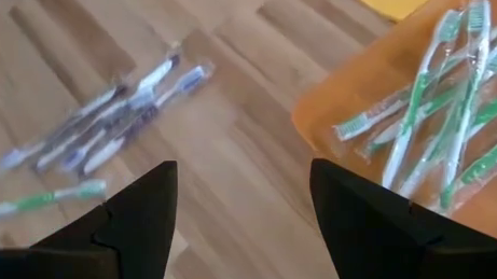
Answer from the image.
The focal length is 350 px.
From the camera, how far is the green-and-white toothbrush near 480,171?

29.3 centimeters

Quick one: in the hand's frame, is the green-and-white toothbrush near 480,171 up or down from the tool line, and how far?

9.5 centimeters down

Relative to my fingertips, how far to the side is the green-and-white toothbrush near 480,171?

21.3 centimeters to the right

